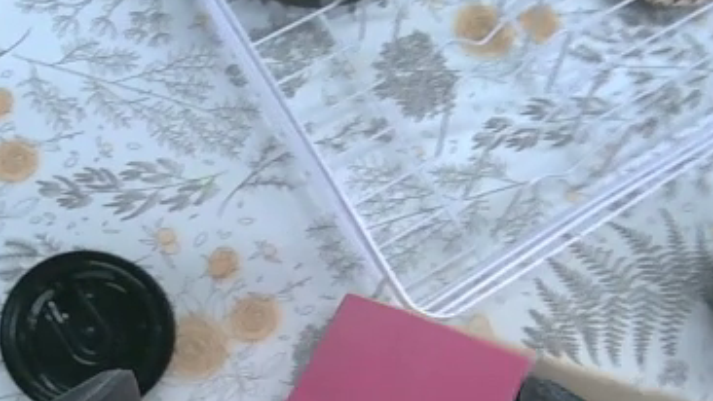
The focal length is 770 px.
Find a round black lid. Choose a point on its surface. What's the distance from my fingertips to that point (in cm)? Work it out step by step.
Where the fingertips would meet: at (326, 393), depth: about 14.9 cm
Round black lid: at (86, 314), depth: about 42.2 cm
Ahead = object depth - fingertip depth = 42.2 - 14.9 = 27.3 cm
Right of the fingertips: about -13.5 cm
Down from the fingertips: about -1.1 cm
Distance = sqrt(ahead^2 + right^2 + down^2) = sqrt(27.3^2 + (-13.5)^2 + (-1.1)^2) = 30.5 cm
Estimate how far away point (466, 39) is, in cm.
51.6
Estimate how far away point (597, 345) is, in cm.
49.2
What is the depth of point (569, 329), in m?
0.492
